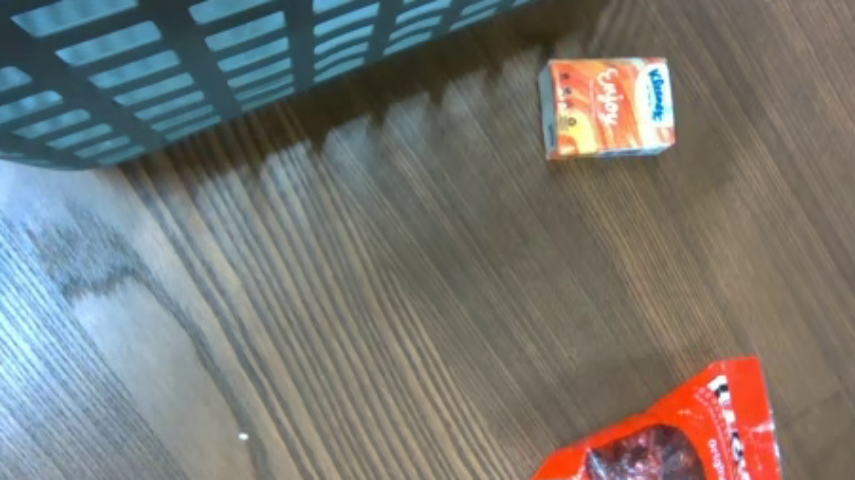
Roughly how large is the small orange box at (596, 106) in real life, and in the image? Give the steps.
Real size ~ 7.6 cm
Endpoints: (542, 109), (671, 104)
Size in the image = sqrt((671 - 542)**2 + (109 - 104)**2) = 129 px
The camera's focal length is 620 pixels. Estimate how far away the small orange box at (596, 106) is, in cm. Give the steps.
Depth = focal length * real size / size in the image = 620 * 7.6 / 129 = 36.5 cm
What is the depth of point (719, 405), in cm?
36.5
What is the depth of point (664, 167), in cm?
38.5
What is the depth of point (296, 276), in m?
0.337
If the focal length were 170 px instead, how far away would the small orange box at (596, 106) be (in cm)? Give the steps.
Depth = focal length * real size / size in the image = 170 * 7.6 / 129 = 10.0 cm
